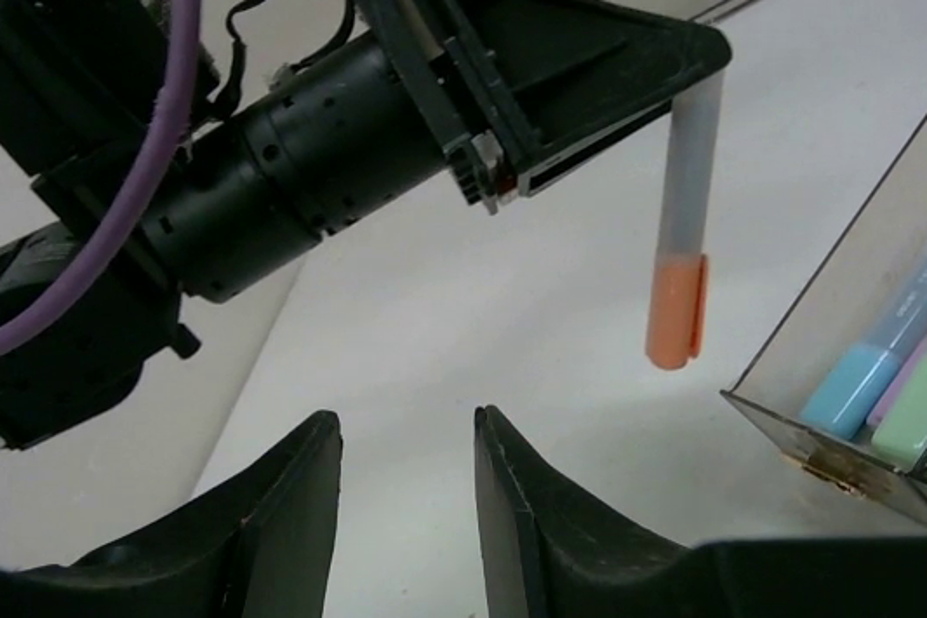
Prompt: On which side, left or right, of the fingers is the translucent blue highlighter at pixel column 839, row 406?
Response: right

